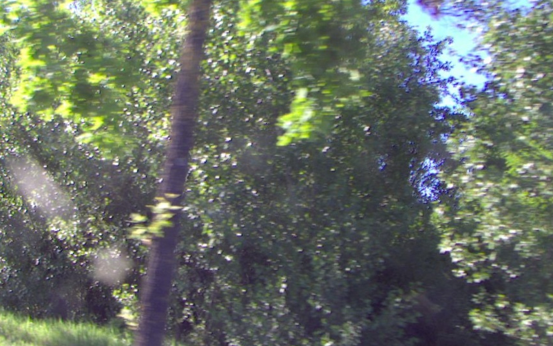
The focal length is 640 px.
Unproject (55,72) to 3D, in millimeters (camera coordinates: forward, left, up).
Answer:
(3792, 1318, 585)

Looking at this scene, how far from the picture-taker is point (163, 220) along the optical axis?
3.13m

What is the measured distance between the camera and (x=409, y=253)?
11.4m

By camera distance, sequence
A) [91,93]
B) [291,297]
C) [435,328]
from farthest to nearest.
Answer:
[435,328], [291,297], [91,93]

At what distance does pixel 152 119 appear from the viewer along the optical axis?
376 inches

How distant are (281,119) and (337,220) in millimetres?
4722

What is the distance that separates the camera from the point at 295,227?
941 centimetres

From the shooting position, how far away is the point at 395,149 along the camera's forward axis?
10884mm

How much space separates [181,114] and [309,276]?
563cm

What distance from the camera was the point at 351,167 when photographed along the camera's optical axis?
1042cm

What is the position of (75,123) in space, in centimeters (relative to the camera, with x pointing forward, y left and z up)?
(422, 135, 33)

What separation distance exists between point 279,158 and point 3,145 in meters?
5.66

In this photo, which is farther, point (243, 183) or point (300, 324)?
point (243, 183)

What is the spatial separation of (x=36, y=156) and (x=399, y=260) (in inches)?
263

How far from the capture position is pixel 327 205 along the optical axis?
9020mm

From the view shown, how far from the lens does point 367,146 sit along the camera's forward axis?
9.61 m

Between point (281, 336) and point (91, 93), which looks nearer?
point (91, 93)

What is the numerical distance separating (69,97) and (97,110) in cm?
19

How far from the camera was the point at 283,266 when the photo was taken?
332 inches

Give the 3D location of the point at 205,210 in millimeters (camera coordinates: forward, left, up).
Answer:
(8798, 984, -495)

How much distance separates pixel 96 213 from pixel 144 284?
8.57 metres

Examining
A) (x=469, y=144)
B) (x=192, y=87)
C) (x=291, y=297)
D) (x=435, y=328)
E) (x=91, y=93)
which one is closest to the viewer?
(x=192, y=87)

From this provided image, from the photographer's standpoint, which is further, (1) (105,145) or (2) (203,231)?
(2) (203,231)
